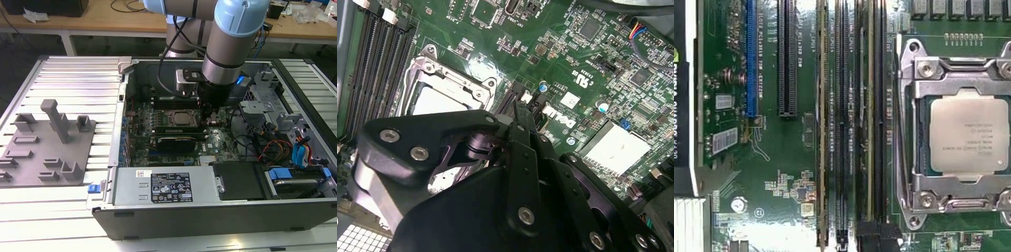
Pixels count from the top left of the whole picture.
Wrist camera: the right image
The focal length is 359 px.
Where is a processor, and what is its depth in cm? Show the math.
Location: (970, 134)
Edges: (969, 91), (969, 180)
Apparent span = 180 - 91 = 89 px
Real span ≈ 4.7 cm
Distance from the camera = focal length * real span / apparent span = 359 * 4.7 / 89 = 19.0 cm
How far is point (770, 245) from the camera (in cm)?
18.7
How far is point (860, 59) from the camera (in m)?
0.189
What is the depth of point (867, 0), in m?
0.185
